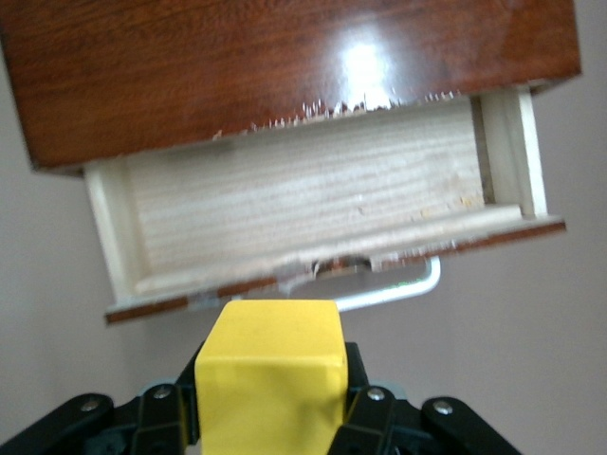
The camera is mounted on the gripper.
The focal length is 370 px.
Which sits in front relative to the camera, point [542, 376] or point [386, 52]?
Pretty sure it's point [386, 52].
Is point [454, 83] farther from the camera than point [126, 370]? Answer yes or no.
No.
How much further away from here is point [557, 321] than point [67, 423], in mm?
361 mm behind.
